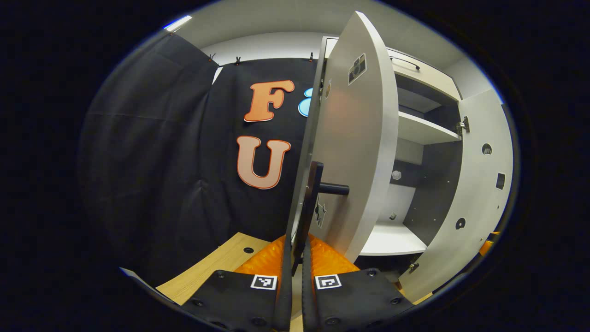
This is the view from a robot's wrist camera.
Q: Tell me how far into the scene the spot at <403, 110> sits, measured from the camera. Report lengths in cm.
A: Estimated at 49.3 centimeters.
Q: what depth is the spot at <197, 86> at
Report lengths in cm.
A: The spot at <197, 86> sits about 63.0 centimeters away.
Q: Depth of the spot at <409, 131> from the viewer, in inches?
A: The depth is 15.6 inches.
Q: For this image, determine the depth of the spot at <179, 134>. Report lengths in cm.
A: Roughly 60.2 centimeters.
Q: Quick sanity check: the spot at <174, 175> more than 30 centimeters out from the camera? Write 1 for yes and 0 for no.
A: 1
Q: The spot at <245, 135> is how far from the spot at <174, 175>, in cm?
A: About 48.5 centimeters.
